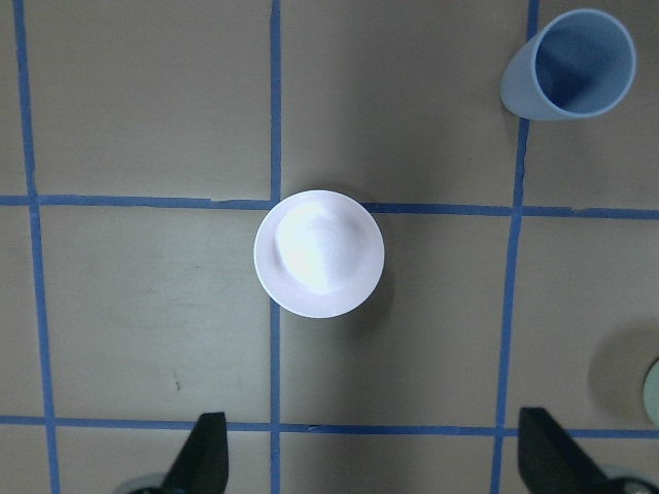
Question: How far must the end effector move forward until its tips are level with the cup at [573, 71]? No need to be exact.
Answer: 0.29 meters

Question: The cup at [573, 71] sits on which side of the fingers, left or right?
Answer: right

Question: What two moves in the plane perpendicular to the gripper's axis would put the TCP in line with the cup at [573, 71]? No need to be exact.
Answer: right 0.20 meters and up 0.18 meters

